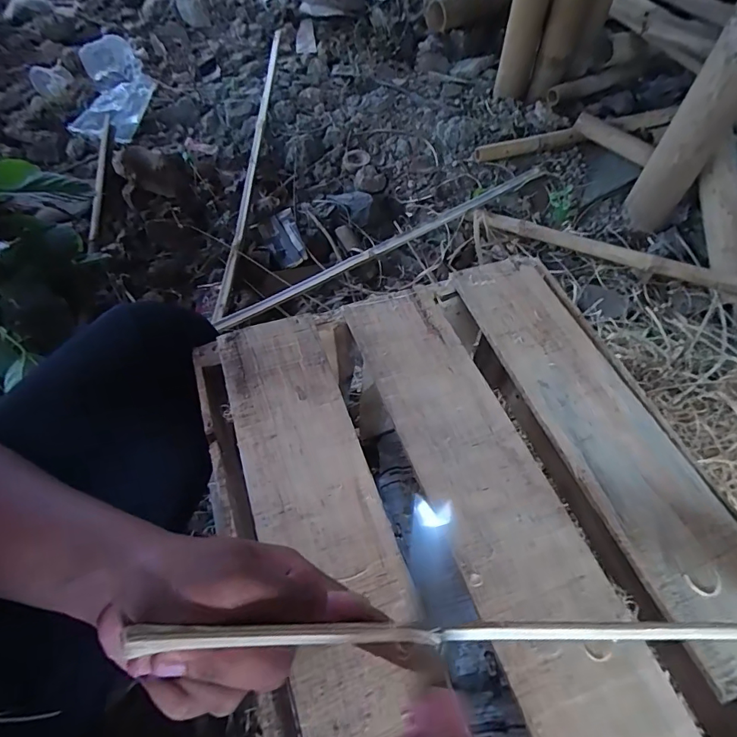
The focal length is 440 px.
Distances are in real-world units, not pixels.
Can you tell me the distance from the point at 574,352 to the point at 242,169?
92.5 centimetres

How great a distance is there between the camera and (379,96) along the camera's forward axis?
117.4 centimetres

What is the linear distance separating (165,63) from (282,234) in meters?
0.807

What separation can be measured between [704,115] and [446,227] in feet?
1.584

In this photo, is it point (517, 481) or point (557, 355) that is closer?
point (517, 481)

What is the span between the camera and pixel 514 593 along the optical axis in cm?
29.2

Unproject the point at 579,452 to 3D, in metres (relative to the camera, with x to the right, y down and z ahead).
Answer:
(0.168, 0.067, 0.352)

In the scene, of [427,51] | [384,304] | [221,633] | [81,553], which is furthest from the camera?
[427,51]

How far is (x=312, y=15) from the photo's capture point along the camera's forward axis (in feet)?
4.472

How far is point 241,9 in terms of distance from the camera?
56.07 inches

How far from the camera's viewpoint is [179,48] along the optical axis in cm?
136.0

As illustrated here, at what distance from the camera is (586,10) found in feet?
3.507

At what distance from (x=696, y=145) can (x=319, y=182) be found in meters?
0.753

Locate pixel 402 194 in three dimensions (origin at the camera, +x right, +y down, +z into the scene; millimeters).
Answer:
(79, -408, 1033)

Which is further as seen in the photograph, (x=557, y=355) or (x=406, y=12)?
(x=406, y=12)

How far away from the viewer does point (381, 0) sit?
4.261 feet

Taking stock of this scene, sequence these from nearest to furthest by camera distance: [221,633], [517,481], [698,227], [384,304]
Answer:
1. [221,633]
2. [517,481]
3. [384,304]
4. [698,227]

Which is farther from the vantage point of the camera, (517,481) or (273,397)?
(273,397)

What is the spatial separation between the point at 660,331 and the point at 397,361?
0.701 meters

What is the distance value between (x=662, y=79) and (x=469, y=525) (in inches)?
57.18

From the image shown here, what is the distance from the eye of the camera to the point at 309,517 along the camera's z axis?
32.0 centimetres

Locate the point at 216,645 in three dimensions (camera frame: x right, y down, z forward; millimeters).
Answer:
(-67, 122, 195)

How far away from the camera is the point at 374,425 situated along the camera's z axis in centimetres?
62.5
